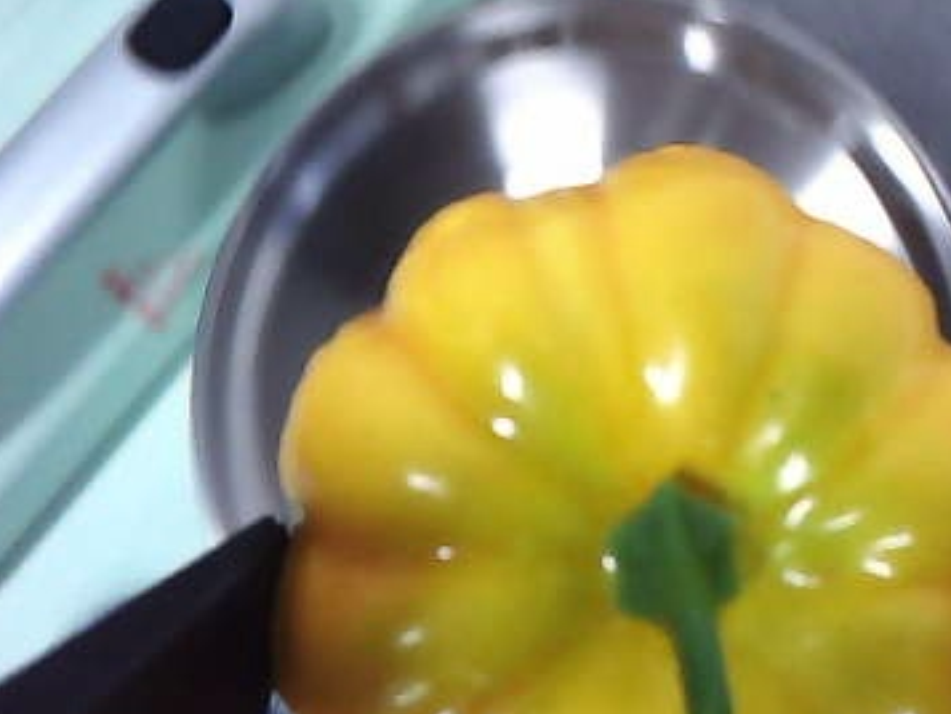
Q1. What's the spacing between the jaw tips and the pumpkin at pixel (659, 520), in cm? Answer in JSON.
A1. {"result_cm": 2.9}

